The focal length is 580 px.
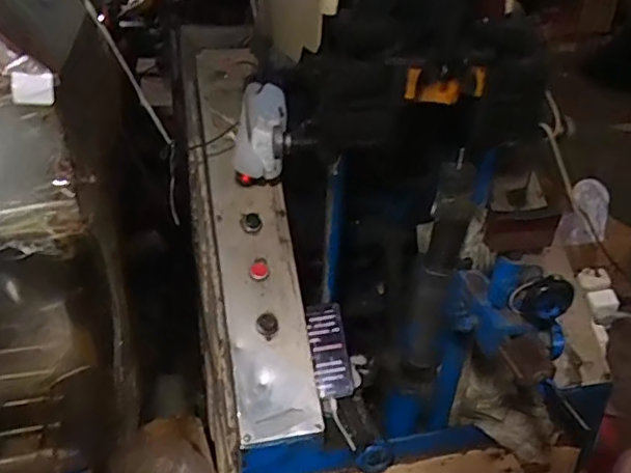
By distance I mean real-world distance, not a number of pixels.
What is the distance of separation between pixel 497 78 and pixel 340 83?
22.4 centimetres

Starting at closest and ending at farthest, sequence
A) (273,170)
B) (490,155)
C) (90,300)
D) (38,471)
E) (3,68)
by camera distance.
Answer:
(3,68)
(90,300)
(38,471)
(273,170)
(490,155)

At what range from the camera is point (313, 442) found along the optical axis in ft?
2.874

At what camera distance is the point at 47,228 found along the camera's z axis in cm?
54.4

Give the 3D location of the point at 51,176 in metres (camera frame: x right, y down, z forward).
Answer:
(-0.237, -0.054, 0.521)

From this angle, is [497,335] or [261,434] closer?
[497,335]

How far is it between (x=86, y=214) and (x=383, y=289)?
2.593 feet

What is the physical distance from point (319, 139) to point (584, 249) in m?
0.822

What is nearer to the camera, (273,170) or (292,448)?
(292,448)

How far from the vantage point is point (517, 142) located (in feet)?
3.269

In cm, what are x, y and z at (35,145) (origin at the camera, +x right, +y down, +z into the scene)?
(-24.1, -7.8, 50.0)

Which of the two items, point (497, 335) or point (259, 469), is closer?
point (497, 335)

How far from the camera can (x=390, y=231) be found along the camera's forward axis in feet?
3.724

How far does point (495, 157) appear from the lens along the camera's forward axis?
3.547 ft

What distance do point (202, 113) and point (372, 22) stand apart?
1.201ft

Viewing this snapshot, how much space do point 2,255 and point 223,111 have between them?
23.32 inches

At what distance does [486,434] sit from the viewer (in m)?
0.973

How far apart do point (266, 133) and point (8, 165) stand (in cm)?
48.1

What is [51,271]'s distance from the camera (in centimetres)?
58.0

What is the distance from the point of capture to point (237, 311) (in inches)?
36.47

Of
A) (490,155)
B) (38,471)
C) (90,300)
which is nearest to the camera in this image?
(90,300)

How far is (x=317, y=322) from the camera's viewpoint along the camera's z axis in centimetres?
99.9

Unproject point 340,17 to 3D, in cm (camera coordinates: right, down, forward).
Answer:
(3.5, -30.3, 80.1)
